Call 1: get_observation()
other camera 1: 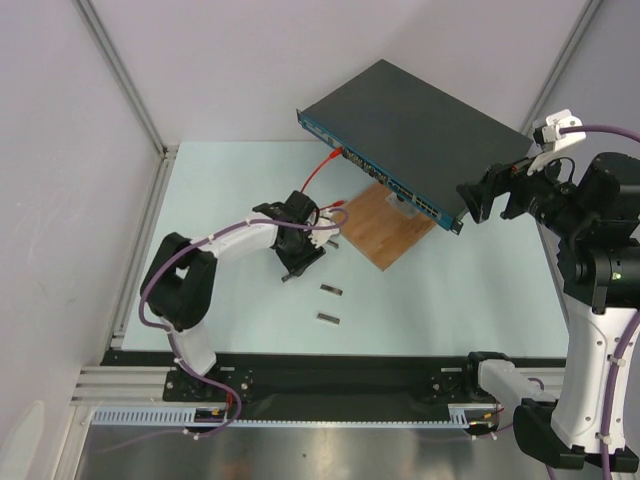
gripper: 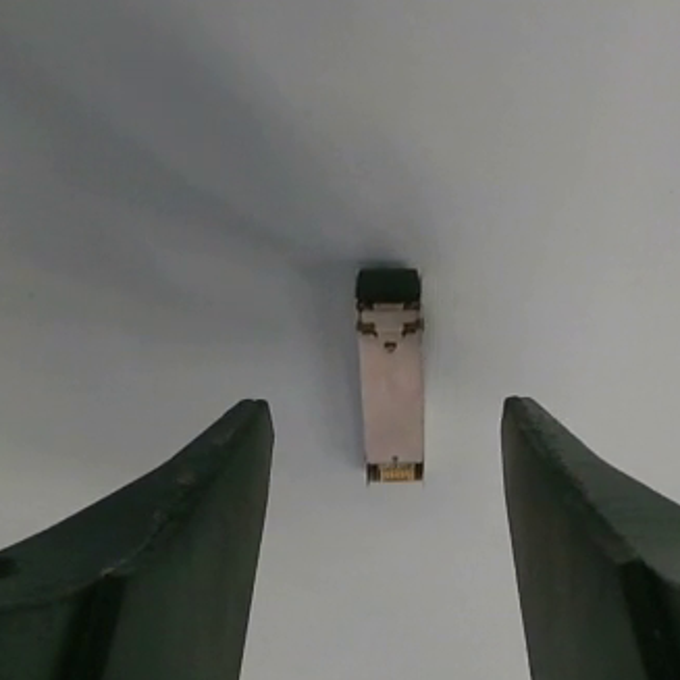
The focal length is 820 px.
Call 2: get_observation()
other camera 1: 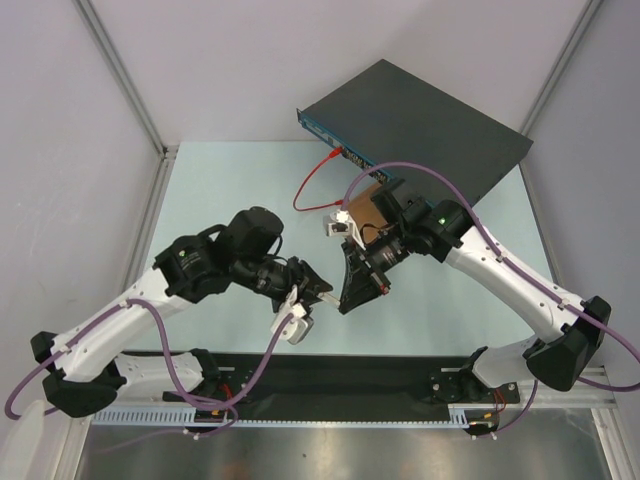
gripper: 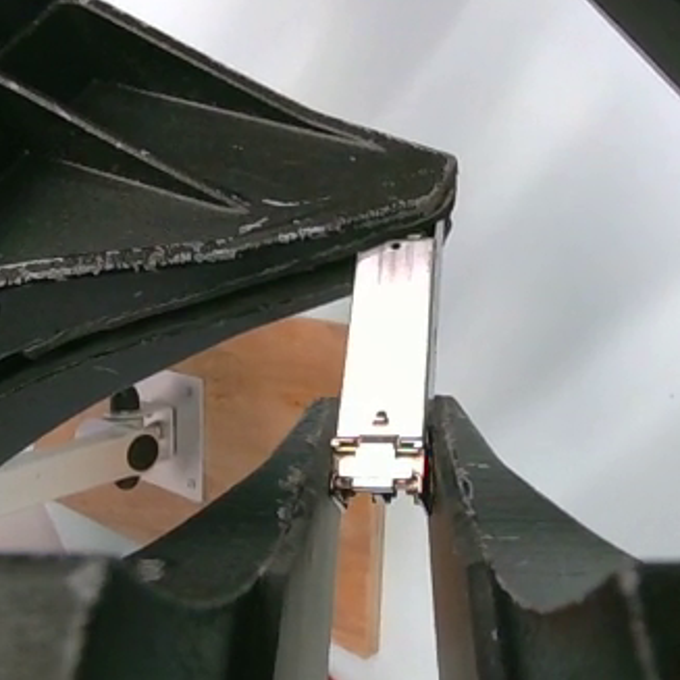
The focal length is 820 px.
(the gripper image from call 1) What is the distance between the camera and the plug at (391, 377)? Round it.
The z-distance from the camera to the plug at (391, 377) is 17 centimetres.
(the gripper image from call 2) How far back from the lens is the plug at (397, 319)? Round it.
The plug at (397, 319) lies at roughly 13 centimetres from the camera.
